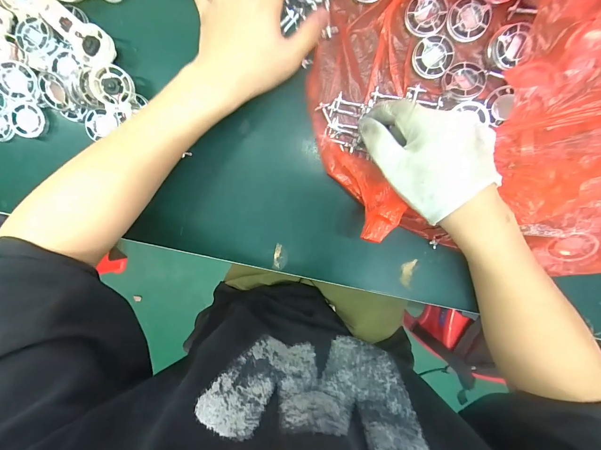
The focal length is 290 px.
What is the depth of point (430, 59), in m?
0.285
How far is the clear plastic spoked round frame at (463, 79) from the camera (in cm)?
28.1
